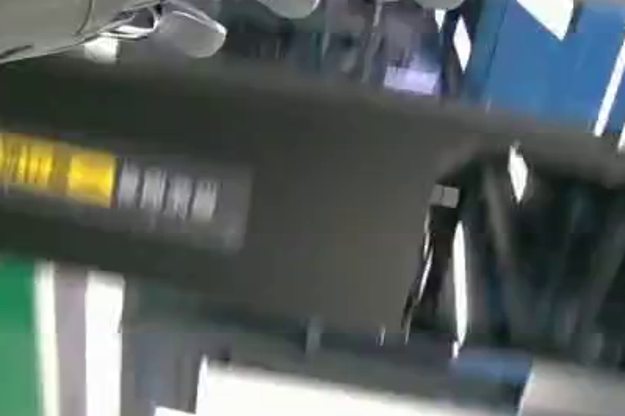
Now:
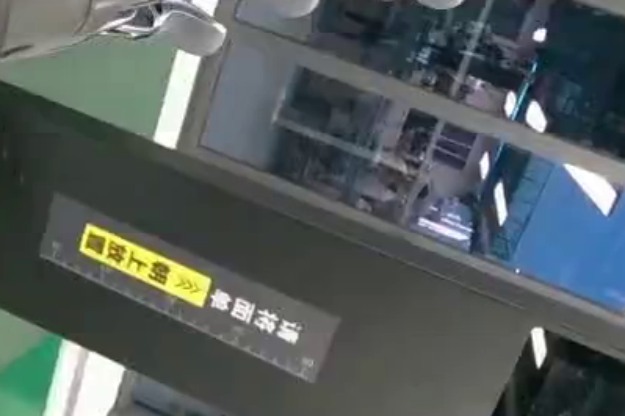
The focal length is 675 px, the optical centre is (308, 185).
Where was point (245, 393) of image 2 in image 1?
[180, 268]
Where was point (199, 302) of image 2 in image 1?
[110, 188]
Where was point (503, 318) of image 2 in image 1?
[426, 137]
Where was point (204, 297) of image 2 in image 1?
[114, 182]
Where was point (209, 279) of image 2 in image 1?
[113, 162]
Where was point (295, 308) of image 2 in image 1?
[206, 173]
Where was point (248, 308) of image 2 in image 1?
[160, 184]
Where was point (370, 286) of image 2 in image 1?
[277, 134]
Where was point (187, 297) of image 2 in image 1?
[97, 186]
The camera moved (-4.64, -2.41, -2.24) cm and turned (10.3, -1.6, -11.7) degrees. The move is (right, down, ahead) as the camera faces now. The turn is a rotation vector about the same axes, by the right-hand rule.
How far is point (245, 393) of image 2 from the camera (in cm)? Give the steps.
In image 1: (180, 268)
Lens distortion: small
Corrected for the turn = (180, 268) rotated by (-10.3, 1.6, 11.7) degrees = (168, 367)
Parallax in x = 168 - 245 = -77 px
Pixels from centre = 168 - 308 = -140 px
Depth = (focal length * move right - pixels from centre * move ahead) / parallax = (675 * (-4.64) - (-140) * (-2.24)) / (-77) = (-3132 - 313.6) / (-77) = -3445.6 / (-77) = 44.7 cm
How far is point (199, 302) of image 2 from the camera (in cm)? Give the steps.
In image 1: (110, 188)
Lens distortion: small
Corrected for the turn = (110, 188) rotated by (-10.3, 1.6, 11.7) degrees = (119, 271)
Parallax in x = 119 - 199 = -80 px
Pixels from centre = 119 - 308 = -189 px
Depth = (focal length * move right - pixels from centre * move ahead) / parallax = (675 * (-4.64) - (-189) * (-2.24)) / (-80) = (-3132 - 423.36) / (-80) = -3555.36 / (-80) = 44.4 cm
